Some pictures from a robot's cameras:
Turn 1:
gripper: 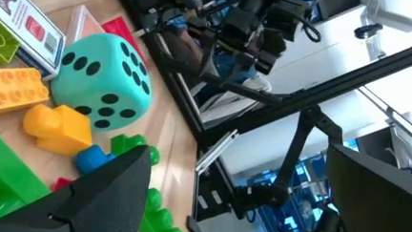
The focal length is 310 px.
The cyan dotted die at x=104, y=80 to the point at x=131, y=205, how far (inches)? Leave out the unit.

9.3

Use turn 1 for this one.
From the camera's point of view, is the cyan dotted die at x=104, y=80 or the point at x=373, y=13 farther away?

point at x=373, y=13

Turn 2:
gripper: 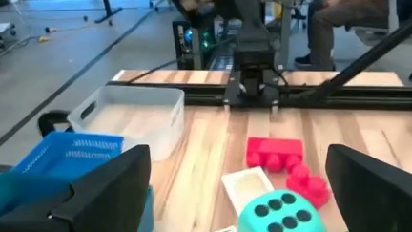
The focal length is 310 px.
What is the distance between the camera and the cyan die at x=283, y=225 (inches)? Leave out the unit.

13.6

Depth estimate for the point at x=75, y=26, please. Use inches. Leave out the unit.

176.0

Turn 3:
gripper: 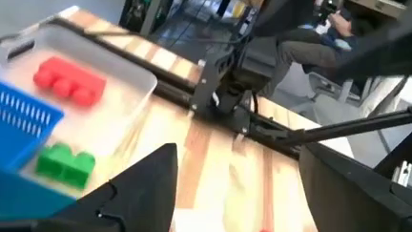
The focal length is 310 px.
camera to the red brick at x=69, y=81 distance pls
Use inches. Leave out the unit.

19.1

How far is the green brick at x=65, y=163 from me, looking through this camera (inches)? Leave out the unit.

14.9

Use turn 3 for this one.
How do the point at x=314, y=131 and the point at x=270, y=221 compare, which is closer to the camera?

point at x=270, y=221

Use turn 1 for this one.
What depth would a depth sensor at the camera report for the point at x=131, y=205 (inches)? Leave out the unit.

3.4

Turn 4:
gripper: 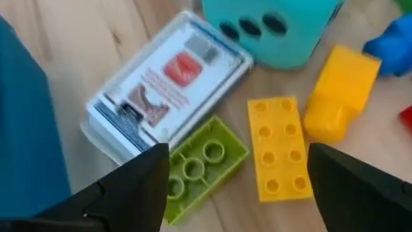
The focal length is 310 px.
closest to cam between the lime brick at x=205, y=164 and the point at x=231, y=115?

lime brick at x=205, y=164

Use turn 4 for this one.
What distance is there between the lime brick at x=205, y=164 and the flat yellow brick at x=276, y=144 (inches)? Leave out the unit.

1.8

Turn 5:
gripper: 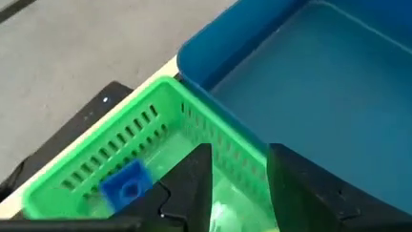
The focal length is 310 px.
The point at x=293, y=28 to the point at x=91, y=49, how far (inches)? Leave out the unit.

51.0

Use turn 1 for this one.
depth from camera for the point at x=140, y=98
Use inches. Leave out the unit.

13.1

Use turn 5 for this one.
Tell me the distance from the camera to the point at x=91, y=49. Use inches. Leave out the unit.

55.5

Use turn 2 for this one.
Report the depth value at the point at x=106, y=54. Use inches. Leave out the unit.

137.4

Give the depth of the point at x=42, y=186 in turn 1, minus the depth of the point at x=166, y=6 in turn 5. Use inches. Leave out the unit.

-49.7

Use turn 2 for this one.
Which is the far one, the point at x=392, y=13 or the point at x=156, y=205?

point at x=392, y=13

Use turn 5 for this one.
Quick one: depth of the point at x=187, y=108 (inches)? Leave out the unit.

8.1

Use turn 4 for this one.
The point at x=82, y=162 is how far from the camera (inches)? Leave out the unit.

8.5

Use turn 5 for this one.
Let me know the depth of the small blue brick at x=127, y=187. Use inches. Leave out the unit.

8.2

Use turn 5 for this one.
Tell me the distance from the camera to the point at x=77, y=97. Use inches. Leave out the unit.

51.4

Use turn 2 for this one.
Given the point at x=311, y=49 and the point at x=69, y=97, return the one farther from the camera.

point at x=69, y=97

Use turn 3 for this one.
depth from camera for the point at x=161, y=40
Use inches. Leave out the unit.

86.5

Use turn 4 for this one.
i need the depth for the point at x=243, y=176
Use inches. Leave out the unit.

8.0

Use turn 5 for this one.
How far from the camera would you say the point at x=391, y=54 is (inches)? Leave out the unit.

10.4

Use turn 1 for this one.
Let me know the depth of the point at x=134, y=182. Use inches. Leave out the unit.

3.5

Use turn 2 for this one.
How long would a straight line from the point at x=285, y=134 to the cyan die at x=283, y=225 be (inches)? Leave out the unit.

11.4

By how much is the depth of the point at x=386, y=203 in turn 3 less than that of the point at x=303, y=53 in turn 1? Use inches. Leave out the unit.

175.1

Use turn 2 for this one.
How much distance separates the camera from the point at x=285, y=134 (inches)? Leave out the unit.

24.1

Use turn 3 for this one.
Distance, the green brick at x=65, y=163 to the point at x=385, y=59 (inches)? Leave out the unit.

13.9

